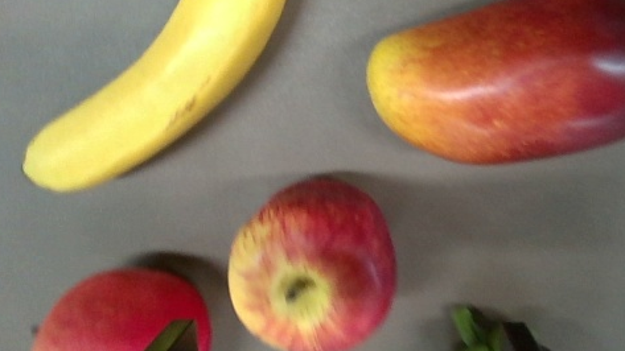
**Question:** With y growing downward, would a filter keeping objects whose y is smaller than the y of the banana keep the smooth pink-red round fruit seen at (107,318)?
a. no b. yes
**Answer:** a. no

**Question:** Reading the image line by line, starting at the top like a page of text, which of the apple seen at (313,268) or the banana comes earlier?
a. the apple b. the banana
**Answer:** b. the banana

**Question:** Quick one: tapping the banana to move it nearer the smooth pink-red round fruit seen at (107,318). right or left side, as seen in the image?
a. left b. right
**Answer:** b. right

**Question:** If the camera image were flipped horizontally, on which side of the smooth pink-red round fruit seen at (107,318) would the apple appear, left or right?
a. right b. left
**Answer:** b. left

